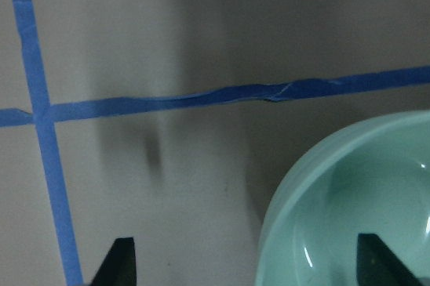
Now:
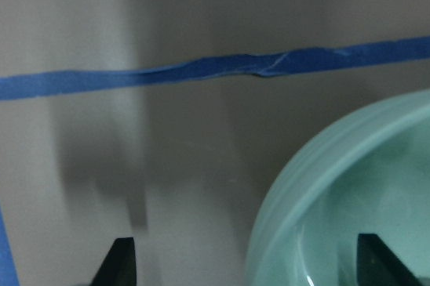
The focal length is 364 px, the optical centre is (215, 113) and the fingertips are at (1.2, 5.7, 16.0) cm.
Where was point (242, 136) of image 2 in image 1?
[256, 148]
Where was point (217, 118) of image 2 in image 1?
[236, 133]
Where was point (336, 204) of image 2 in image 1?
[330, 202]
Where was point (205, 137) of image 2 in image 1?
[226, 148]
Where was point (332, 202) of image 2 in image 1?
[328, 202]
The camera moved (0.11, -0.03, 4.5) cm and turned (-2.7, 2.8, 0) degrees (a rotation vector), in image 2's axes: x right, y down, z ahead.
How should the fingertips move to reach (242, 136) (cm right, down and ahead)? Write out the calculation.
Match in image 1: (256, 148)
Lens distortion: small
Without the rotation = (256, 148) rotated by (2.7, -2.8, 0) degrees = (238, 131)
Shift in y = 131 - 136 = -5 px, too small to triangulate
Estimated depth ≈ 16.3 cm
Right of the camera = (x - centre x) × depth / focal length = (242 - 215) × 16.3 / 364 = 1.2 cm
Down from the camera = (y - centre y) × depth / focal length = (136 - 113) × 16.3 / 364 = 1.0 cm
From the fingertips = (right, down, depth) - fingertips = (1.2, 1.0, 16.3) - (1.2, 5.7, 16.0) = (0.0, -4.7, 0.3) cm
Between the fingers? no
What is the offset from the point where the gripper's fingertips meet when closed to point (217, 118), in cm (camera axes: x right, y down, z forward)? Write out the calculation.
Match in image 1: (236, 133)
Lens distortion: small
Without the rotation = (236, 133) rotated by (2.7, -2.8, 0) degrees = (218, 116)
Shift in y = 116 - 118 = -2 px, too small to triangulate
Estimated depth ≈ 16.1 cm
Right of the camera = (x - centre x) × depth / focal length = (217 - 215) × 16.1 / 364 = 0.1 cm
Down from the camera = (y - centre y) × depth / focal length = (118 - 113) × 16.1 / 364 = 0.2 cm
From the fingertips = (right, down, depth) - fingertips = (0.1, 0.2, 16.1) - (1.2, 5.7, 16.0) = (-1.1, -5.5, 0.1) cm
Between the fingers? no
